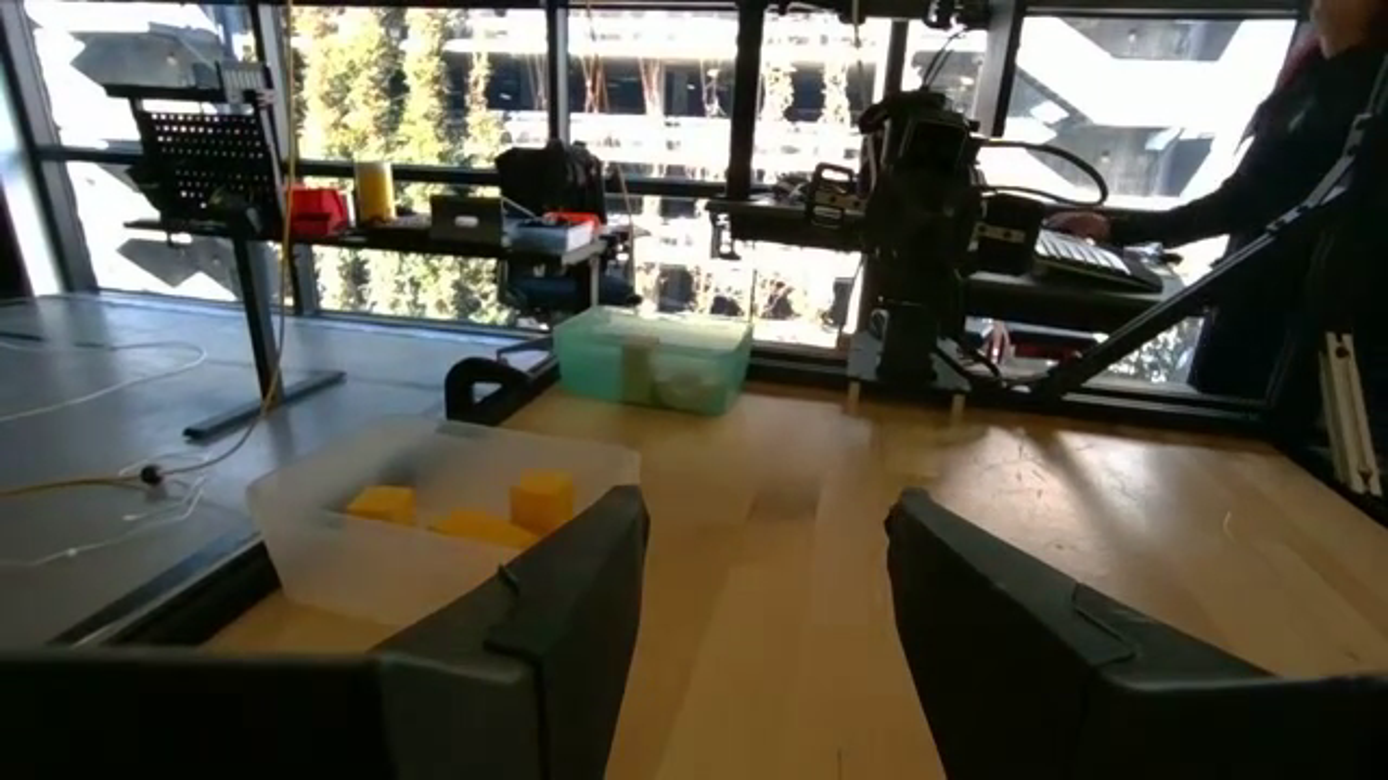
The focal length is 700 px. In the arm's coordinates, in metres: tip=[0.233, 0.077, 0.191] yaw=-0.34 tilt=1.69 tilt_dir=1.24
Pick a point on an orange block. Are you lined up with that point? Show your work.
Orange block: pixel (543, 495)
Where the gripper would land if lowered vertically: below the image
Offset right in the image: about -0.102 m
Offset up in the image: about 0.302 m
Image right, in the arm's axes = (cos(yaw), sin(yaw)) = (cos(-0.34), sin(-0.34)) = (0.943, -0.333)
Image up, in the arm's axes = (-sin(yaw), cos(yaw)) = (0.333, 0.943)
Move = offset right * image right + offset up * image up = -0.102 * (0.943, -0.333) + 0.302 * (0.333, 0.943) = (0.004, 0.319) m
Goal = tip + move = (0.233, 0.077) + (0.004, 0.319) = (0.237, 0.396) m
Length of the move = sqrt(0.004^2 + 0.319^2) = 0.319 m
Lined up (within 0.02 m)? 0.319 >= 0.02, so no
